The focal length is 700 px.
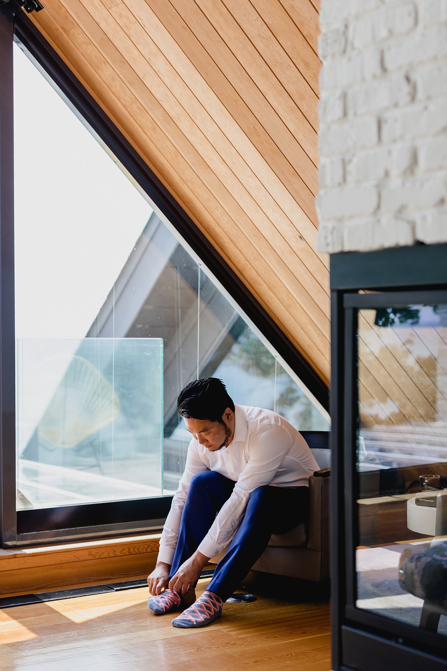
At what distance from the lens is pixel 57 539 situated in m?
3.24

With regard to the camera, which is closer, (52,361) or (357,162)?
(357,162)

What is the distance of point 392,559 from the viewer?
1679 millimetres

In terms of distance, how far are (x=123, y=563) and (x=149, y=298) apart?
1.30m

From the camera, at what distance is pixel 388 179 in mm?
1556

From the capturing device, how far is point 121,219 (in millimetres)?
3543

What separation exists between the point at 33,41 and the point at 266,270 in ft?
5.00

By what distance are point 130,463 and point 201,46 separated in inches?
78.8

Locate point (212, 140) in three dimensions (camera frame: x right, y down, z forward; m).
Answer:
(-0.05, -0.82, 2.96)

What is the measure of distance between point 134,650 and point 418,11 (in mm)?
1980

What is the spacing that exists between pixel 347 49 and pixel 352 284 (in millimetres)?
546

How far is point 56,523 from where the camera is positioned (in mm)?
3295

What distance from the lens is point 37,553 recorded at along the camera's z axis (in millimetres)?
3029

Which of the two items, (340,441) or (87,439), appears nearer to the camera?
(340,441)

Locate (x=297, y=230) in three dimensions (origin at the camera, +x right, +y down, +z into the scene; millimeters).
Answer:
(320, -454, 3031)

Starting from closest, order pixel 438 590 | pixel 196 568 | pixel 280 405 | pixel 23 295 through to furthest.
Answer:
pixel 438 590 < pixel 196 568 < pixel 23 295 < pixel 280 405

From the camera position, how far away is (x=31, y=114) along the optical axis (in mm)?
3303

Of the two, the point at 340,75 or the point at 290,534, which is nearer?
the point at 340,75

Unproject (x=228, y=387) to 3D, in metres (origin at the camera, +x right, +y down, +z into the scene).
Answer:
(0.03, 0.29, 3.84)

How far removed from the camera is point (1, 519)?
3.11 meters

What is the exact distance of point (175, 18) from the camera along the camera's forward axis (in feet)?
8.34

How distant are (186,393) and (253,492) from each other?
0.45 metres

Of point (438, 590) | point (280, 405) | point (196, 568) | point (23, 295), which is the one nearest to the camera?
point (438, 590)
